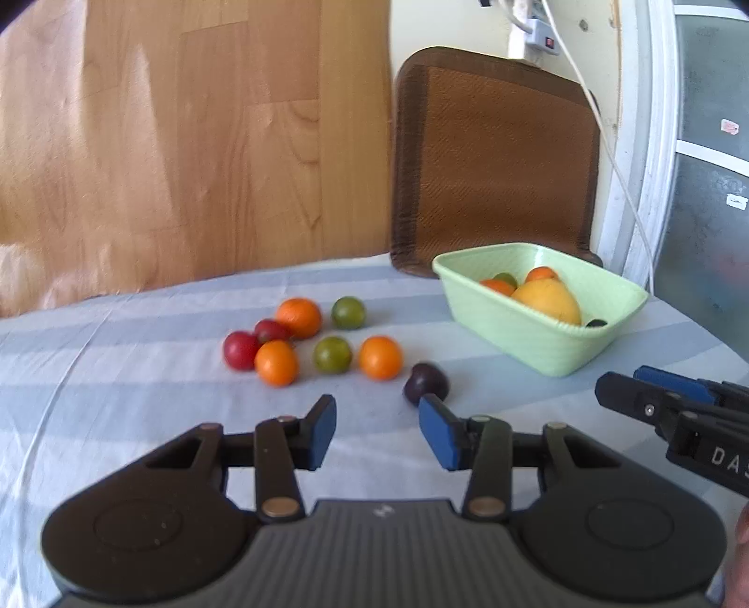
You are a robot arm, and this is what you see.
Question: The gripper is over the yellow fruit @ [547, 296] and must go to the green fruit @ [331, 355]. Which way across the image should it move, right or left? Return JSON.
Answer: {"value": "left"}

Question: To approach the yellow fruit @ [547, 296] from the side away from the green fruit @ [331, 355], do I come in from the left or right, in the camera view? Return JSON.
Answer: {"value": "right"}

